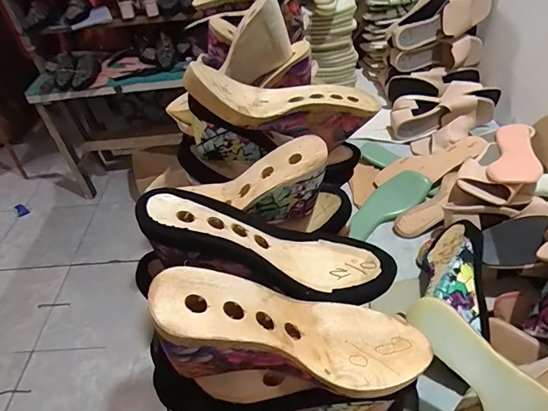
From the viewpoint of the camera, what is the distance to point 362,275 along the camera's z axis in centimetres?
38.8

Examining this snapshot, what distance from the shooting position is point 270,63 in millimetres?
566

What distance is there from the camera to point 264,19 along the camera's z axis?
51.4cm

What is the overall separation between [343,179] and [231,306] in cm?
33.2

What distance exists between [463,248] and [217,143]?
1.215 feet

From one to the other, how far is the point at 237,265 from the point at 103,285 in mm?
1432

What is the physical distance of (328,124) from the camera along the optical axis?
0.51m

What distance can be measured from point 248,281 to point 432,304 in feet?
0.76

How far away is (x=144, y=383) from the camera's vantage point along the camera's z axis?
49.02 inches

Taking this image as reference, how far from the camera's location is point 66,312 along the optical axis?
1497 millimetres

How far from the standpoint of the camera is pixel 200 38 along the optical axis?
80.2 cm

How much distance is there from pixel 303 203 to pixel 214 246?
147 millimetres

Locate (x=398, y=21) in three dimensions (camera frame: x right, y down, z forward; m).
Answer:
(0.319, -0.472, 1.008)

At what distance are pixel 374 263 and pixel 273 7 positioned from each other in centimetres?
35.6

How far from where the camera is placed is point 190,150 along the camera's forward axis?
0.52m

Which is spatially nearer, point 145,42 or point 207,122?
point 207,122

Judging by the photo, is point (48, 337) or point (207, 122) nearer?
point (207, 122)

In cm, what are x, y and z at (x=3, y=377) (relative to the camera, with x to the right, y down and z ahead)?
(-90.8, 57.6, 131.7)

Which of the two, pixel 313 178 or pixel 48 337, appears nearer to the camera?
pixel 313 178

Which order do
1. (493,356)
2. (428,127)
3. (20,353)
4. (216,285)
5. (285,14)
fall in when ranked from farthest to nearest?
(20,353) > (428,127) > (285,14) > (493,356) > (216,285)

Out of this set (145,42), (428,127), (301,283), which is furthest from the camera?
(145,42)

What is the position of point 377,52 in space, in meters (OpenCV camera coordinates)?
(0.293, -0.432, 1.113)

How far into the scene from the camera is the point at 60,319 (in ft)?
4.84
